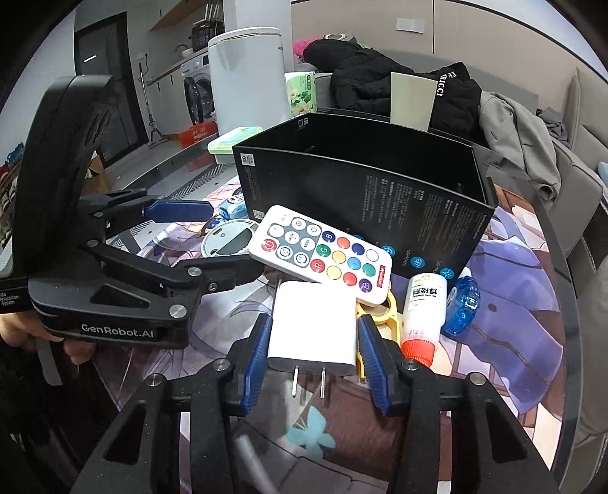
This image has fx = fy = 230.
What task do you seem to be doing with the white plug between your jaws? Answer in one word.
Grasping
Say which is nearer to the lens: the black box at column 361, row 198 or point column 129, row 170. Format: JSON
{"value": "black box at column 361, row 198"}
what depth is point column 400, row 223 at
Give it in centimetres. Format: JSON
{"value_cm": 12.7}
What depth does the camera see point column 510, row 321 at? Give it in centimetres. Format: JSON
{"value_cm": 12.4}
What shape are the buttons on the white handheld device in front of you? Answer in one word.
Round
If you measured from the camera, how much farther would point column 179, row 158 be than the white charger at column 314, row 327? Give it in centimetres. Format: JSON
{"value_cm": 27.0}
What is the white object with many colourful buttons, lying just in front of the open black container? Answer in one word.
Remote
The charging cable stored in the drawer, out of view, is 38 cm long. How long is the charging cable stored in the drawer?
38 cm
